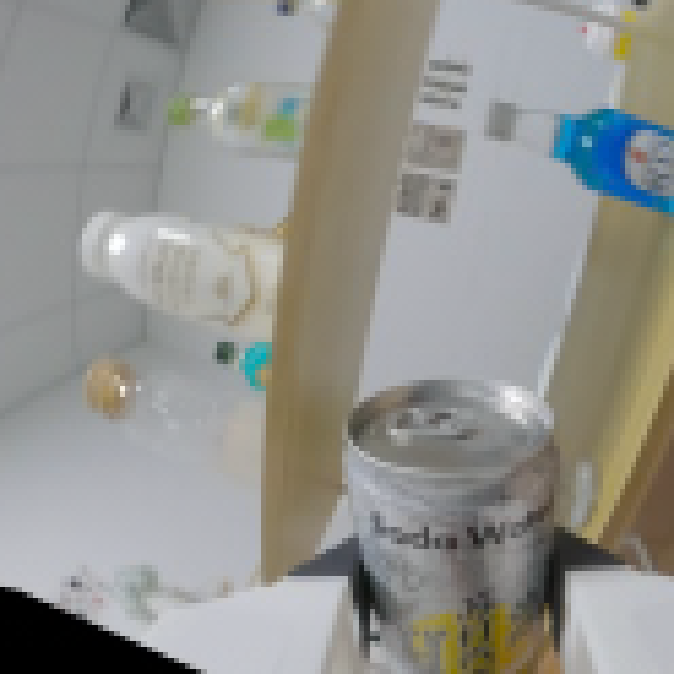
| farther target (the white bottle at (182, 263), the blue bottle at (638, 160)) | The white bottle. |
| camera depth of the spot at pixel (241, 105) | 20.4 centimeters. |
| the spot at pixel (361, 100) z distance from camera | 19.8 centimeters. |
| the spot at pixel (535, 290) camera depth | 190.4 centimeters. |
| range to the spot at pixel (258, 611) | 9.0 centimeters. |
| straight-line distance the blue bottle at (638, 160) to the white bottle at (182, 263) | 21.6 centimeters. |
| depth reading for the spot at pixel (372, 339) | 216.6 centimeters. |
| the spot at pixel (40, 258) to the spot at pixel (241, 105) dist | 187.5 centimeters. |
